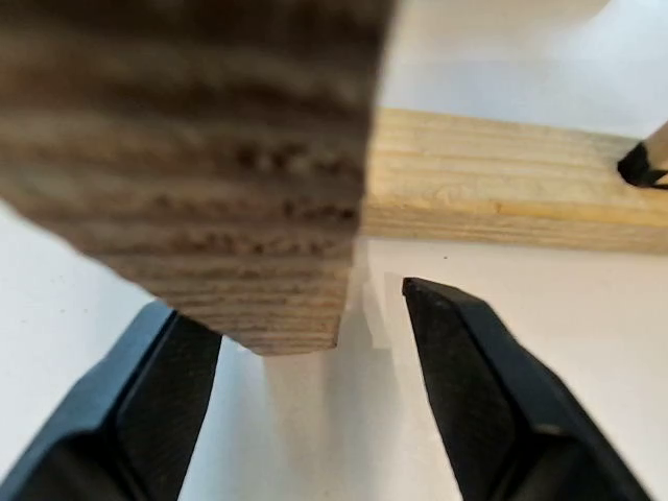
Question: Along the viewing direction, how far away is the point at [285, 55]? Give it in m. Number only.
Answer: 0.028

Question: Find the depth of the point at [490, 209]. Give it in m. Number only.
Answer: 0.108

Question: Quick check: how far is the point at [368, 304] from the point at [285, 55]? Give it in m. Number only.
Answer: 0.093

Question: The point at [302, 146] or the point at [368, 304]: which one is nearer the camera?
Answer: point at [302, 146]

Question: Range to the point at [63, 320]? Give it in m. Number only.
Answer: 0.101

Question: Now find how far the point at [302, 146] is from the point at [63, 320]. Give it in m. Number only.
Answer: 0.111

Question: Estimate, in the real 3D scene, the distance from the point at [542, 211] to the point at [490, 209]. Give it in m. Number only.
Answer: 0.019

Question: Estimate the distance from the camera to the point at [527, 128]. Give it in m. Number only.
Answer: 0.122

